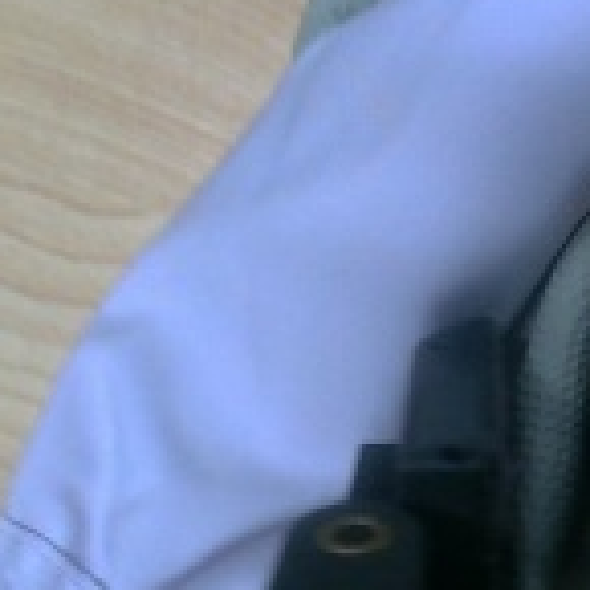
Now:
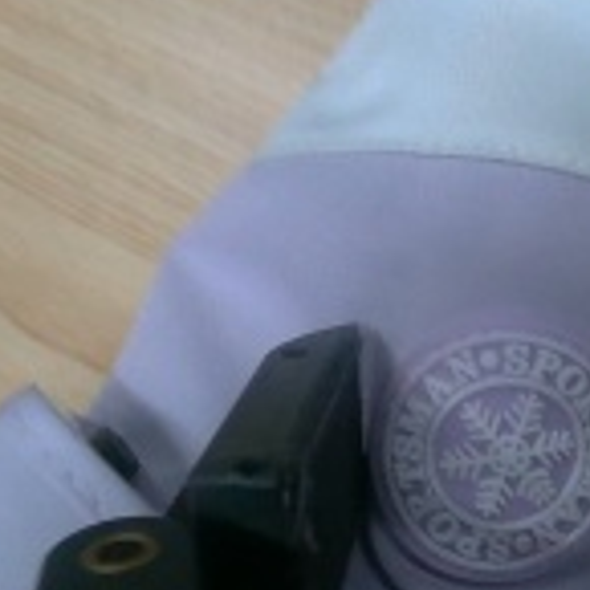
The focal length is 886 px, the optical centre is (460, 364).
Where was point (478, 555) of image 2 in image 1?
out of view
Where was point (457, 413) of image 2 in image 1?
out of view
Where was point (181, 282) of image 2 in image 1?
moved
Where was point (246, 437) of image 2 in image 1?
on the gripper
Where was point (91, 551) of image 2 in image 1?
on the gripper
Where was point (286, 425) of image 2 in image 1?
on the gripper
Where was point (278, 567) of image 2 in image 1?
on the gripper
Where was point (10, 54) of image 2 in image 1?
out of view
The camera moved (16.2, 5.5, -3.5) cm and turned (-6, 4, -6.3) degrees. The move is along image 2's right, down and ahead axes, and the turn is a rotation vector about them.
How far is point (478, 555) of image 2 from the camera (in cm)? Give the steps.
Match in image 1: out of view, so can't triangulate
Depth ~ 9.0 cm
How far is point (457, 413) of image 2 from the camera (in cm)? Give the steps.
Match in image 1: out of view, so can't triangulate
Depth ~ 9.4 cm
